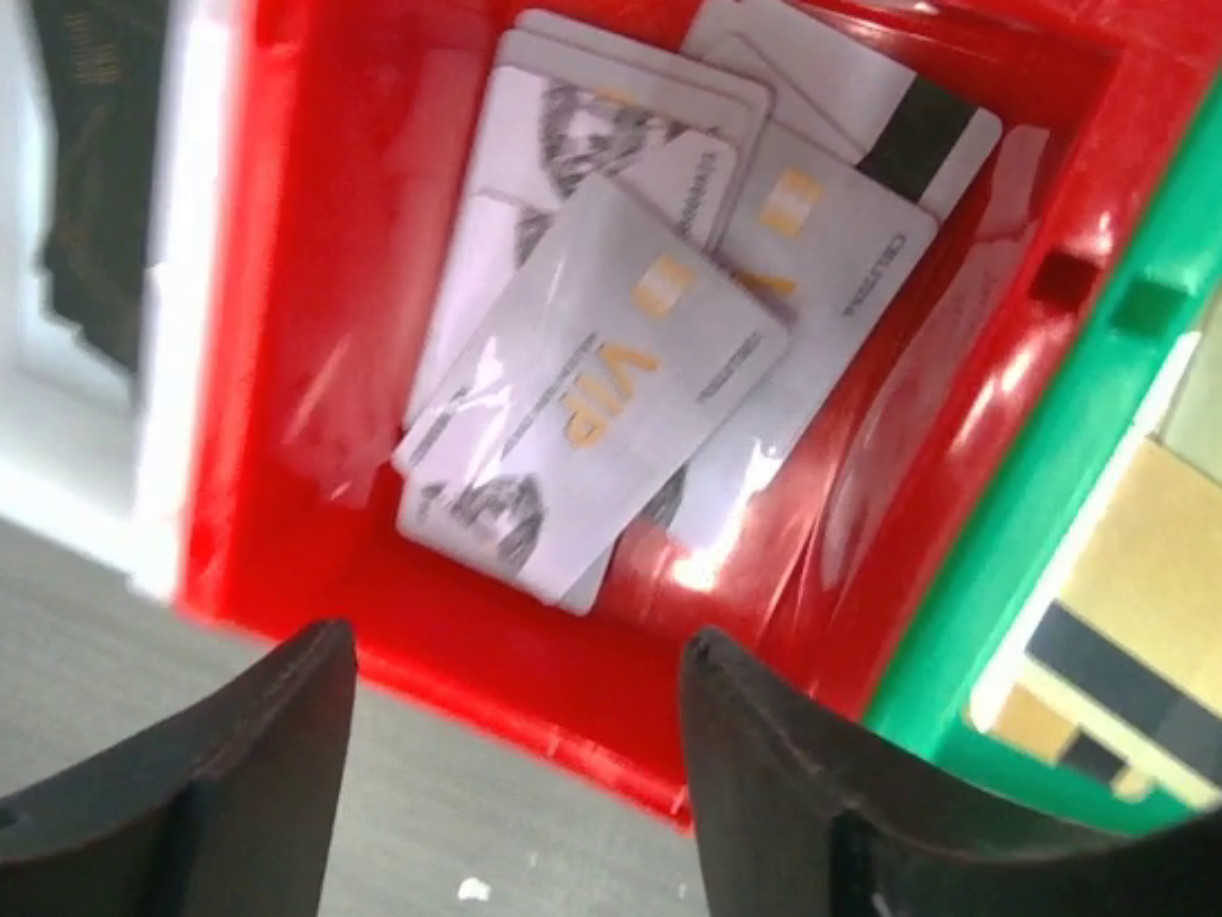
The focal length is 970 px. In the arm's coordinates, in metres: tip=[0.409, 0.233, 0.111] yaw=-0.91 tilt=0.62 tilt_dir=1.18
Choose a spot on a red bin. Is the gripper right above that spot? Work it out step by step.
Red bin: pixel (1084, 57)
Spot straight below the gripper: (630, 494)
Gap right in the picture ≈ 0.068 m
Gap up in the picture ≈ 0.081 m
Picture right, in the arm's axes = (cos(yaw), sin(yaw)) = (cos(-0.91), sin(-0.91)) = (0.614, -0.790)
Picture up, in the arm's axes = (-sin(yaw), cos(yaw)) = (0.790, 0.614)
Move = gap right × picture right + gap up × picture up = 0.068 × (0.614, -0.790) + 0.081 × (0.790, 0.614) = (0.106, -0.004) m
Target = tip + move = (0.409, 0.233) + (0.106, -0.004) = (0.515, 0.229) m
Distance to move = √(0.106² + (-0.004)²) = 0.106 m
Lined up (within 0.02 m)? 0.106 ≥ 0.02, so no
